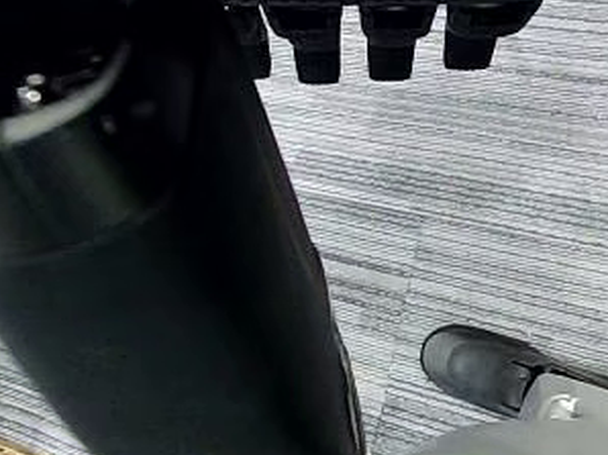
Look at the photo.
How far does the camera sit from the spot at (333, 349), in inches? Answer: Its depth is about 2.8 inches.
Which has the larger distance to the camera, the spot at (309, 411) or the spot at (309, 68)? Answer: My answer is the spot at (309, 68).
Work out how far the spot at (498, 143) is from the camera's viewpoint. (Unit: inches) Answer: Its depth is about 23.7 inches.
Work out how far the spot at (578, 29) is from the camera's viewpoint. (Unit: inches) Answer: That's 23.1 inches.
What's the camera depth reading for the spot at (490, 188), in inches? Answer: Maybe 23.6 inches.
